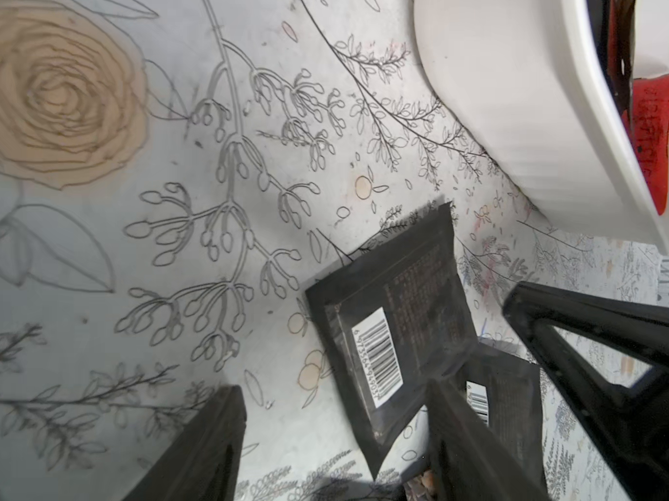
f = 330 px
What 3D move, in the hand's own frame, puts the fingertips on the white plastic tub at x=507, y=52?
Move 6.2 cm right, 8.2 cm up and 6.3 cm forward.
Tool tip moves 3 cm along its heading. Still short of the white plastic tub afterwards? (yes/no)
Yes
